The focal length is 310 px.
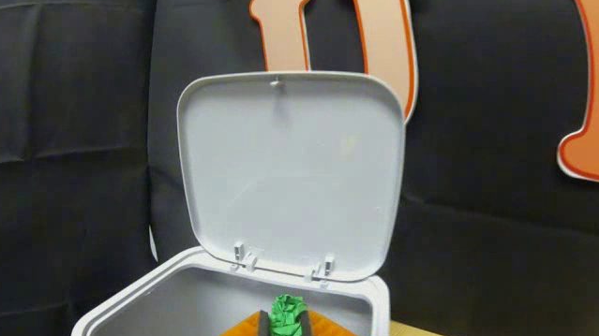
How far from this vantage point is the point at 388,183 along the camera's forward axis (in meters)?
0.251

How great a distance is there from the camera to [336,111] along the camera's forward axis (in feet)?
0.787

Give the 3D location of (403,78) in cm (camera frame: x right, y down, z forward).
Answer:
(13.5, -13.0, 35.0)

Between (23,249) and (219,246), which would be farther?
(23,249)

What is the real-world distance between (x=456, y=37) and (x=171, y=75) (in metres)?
0.550

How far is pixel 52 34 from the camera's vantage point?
0.391 m

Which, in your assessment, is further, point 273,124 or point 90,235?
point 90,235

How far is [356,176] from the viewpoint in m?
0.253

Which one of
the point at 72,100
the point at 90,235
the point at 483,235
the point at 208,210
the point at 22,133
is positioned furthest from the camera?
the point at 90,235

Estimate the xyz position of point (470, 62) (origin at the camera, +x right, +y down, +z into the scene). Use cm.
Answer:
(20.6, -14.4, 29.4)

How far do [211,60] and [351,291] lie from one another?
0.511 m

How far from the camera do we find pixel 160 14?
55.6cm

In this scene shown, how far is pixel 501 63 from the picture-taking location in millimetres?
269

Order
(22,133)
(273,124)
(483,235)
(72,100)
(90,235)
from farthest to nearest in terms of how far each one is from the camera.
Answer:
(90,235) → (72,100) → (22,133) → (483,235) → (273,124)

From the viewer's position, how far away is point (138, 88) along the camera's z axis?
60.0 cm

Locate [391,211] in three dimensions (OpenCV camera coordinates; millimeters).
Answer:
(83, 44, 257)

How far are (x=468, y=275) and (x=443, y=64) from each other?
1.103 ft

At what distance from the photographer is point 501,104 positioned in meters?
0.286

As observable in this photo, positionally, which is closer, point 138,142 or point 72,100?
point 72,100

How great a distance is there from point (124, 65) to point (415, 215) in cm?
67.5

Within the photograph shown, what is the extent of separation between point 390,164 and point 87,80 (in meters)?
0.616

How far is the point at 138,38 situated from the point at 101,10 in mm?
128

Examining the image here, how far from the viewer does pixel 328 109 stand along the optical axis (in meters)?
0.240
